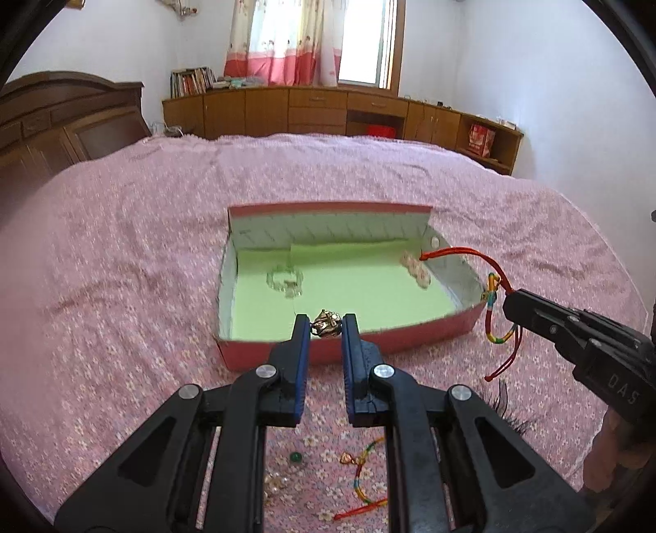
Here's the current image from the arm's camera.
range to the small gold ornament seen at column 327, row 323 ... 4.9 inches
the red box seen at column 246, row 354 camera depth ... 7.3 inches
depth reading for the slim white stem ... Not in the image
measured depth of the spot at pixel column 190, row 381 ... 7.3 inches
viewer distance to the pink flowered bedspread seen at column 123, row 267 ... 11.3 inches
